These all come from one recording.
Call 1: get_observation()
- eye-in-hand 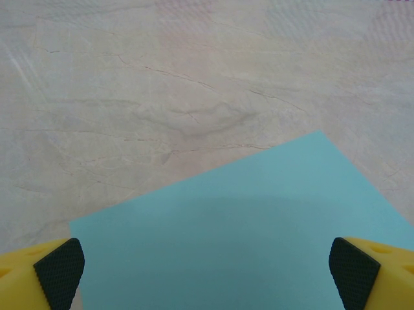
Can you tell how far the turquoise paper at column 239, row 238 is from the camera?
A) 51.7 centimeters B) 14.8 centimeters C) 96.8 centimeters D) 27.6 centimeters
B
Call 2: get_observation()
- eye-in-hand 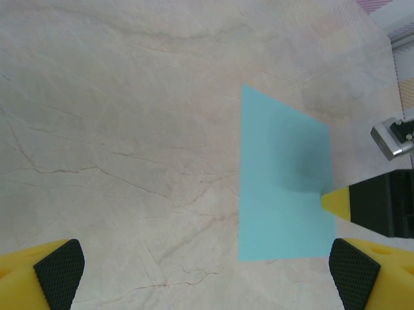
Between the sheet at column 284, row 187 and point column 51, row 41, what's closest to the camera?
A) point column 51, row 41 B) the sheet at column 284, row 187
A
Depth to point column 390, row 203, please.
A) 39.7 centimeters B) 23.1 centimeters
B
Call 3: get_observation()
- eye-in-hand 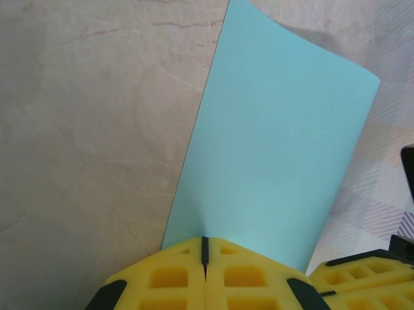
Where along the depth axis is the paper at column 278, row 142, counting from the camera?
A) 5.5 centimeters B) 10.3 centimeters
B
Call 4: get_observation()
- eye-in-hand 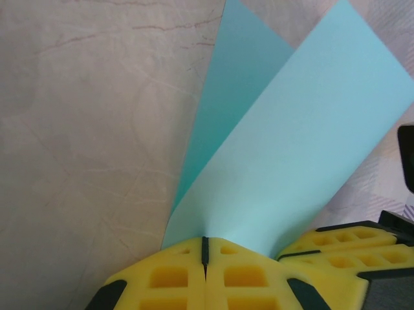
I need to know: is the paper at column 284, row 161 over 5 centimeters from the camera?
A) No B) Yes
B
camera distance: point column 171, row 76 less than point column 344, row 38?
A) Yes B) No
A
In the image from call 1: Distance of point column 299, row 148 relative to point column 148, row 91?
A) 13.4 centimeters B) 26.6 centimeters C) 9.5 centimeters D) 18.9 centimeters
A
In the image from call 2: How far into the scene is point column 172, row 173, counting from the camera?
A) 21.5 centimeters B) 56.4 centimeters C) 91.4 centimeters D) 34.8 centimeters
A
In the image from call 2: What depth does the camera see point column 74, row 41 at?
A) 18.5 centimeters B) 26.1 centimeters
A
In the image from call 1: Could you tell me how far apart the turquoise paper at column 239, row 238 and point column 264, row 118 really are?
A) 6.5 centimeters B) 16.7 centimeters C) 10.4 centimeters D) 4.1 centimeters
C
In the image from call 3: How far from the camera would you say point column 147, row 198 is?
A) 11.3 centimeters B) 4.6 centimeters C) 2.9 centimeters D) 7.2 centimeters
D
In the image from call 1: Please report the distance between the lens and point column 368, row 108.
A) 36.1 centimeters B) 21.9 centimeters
B
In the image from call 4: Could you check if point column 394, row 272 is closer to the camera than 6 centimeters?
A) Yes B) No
B
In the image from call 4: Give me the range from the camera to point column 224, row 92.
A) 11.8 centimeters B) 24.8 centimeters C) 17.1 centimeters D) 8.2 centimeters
D
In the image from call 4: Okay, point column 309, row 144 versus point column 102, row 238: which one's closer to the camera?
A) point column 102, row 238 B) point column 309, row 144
A
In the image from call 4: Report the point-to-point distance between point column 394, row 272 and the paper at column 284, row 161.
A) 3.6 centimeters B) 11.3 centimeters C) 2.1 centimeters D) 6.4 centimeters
D
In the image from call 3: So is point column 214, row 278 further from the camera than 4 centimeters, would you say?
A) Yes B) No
A
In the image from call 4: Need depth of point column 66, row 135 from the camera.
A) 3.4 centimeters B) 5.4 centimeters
B
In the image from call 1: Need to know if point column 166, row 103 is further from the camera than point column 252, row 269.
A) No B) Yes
B
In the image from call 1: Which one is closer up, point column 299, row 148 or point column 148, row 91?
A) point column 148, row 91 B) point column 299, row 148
B
